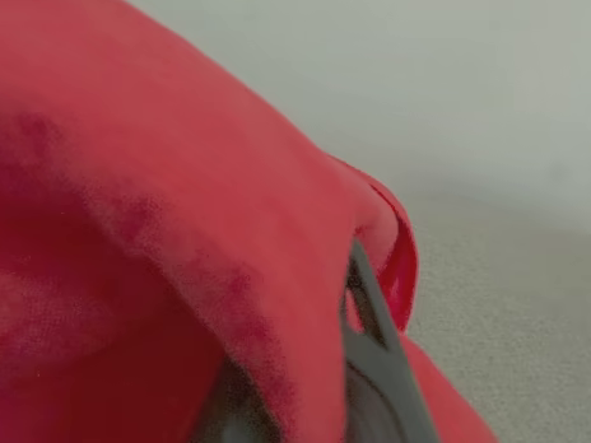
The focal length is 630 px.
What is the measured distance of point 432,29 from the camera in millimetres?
535

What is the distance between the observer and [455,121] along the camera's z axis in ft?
1.983

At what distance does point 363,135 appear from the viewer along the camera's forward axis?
1.950ft

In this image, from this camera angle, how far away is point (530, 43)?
1.838 feet

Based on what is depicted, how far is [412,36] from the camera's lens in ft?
1.758

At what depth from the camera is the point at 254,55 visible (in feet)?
1.691
